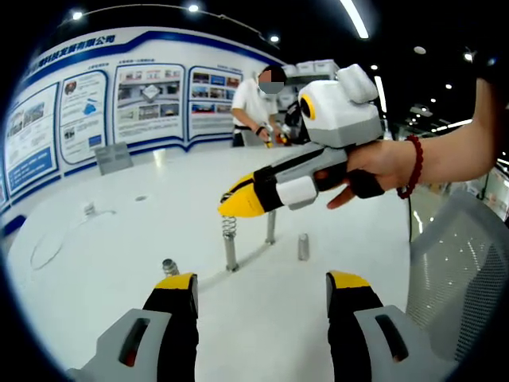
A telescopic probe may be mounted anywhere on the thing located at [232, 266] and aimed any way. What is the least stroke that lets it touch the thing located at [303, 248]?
88 mm
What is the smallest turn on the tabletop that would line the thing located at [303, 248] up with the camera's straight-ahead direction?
11 deg
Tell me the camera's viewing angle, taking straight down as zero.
68 deg
